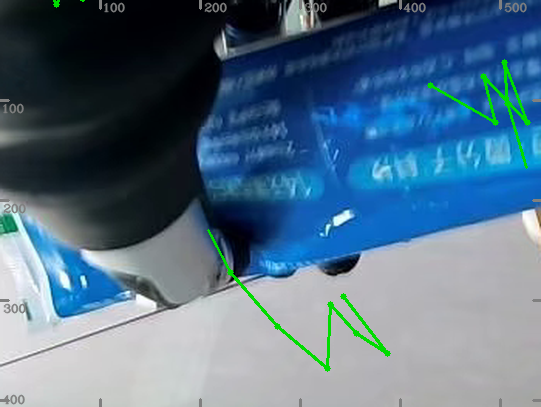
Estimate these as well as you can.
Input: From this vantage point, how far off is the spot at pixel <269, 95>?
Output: 10.5 cm
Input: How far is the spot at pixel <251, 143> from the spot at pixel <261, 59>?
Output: 1.7 cm
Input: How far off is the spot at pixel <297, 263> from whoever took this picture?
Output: 11.1 cm
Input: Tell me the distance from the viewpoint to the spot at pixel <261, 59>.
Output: 10.5 cm
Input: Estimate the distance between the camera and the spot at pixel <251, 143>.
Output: 10.6 cm
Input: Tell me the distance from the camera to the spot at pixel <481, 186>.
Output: 10.0 cm
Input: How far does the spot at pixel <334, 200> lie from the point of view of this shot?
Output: 10.5 cm
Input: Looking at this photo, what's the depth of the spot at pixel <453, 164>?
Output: 10.0 cm
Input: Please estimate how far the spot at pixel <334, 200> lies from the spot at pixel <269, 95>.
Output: 2.6 cm
